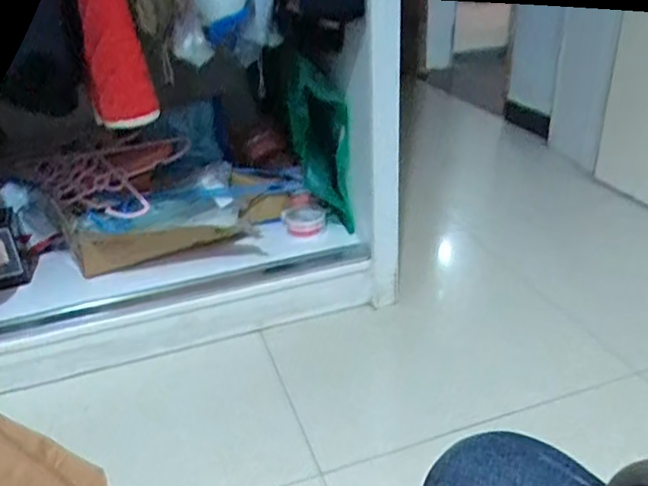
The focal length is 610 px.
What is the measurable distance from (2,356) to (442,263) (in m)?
0.93

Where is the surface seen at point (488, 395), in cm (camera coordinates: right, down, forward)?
(39.7, 36.8, 146.3)

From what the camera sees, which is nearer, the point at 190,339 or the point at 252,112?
the point at 190,339

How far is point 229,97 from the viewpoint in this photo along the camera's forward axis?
4.173ft

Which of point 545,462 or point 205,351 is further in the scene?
point 205,351

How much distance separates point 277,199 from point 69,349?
19.21 inches

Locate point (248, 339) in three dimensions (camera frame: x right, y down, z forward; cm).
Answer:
(-14.4, 18.5, 115.5)

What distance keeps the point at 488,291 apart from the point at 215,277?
69.0 centimetres

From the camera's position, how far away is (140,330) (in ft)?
3.61

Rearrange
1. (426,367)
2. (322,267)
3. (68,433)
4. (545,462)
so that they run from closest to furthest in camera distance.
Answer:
(545,462) → (68,433) → (322,267) → (426,367)

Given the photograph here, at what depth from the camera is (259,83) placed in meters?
1.20

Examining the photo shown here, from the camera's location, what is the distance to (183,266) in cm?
116.2

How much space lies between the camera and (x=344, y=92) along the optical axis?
1.08m

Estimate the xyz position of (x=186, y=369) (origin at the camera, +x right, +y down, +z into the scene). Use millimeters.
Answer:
(-245, 226, 1081)

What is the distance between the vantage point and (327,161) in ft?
3.93

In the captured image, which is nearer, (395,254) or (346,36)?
(346,36)

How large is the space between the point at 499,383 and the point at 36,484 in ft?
3.98

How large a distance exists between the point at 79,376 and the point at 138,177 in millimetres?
399

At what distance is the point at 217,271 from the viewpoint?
3.839 feet

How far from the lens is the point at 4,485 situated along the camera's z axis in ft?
1.35

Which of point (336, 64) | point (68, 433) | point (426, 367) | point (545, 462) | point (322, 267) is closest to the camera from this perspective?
point (545, 462)

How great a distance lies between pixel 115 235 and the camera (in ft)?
3.69

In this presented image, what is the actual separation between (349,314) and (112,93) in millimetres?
602
